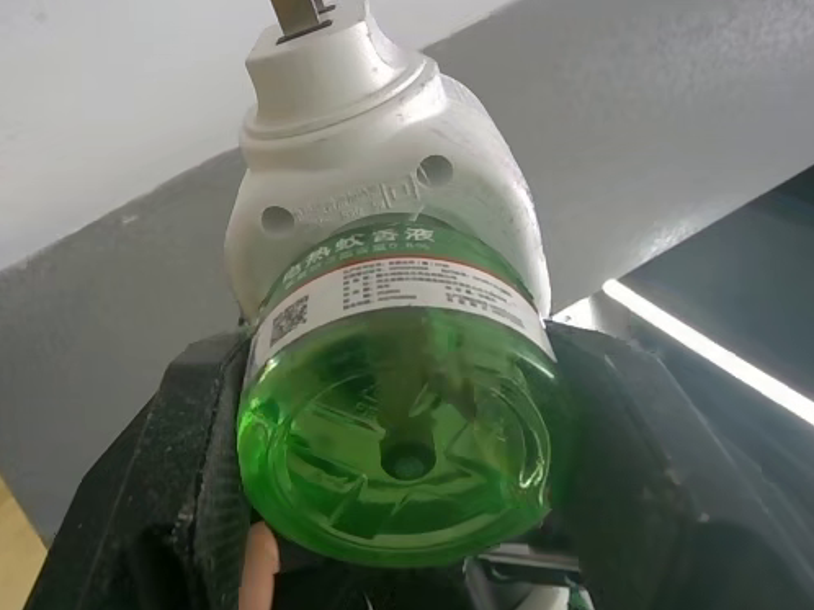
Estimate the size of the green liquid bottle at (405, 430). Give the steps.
True size ≈ 4.6 cm
Endpoints: (405, 219), (405, 566)
Apparent size = 566 − 219 = 347 px
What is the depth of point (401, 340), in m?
0.07
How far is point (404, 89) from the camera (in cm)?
9.3
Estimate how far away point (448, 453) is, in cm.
7.7
